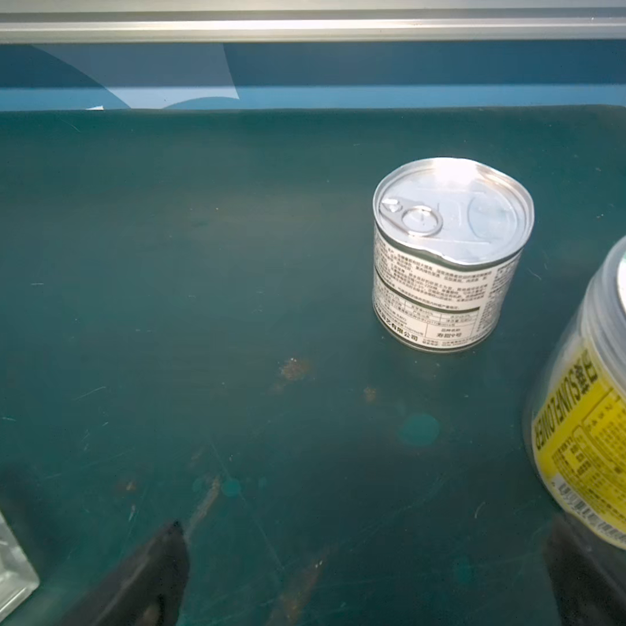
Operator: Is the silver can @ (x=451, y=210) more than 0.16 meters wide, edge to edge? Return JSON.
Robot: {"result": false}
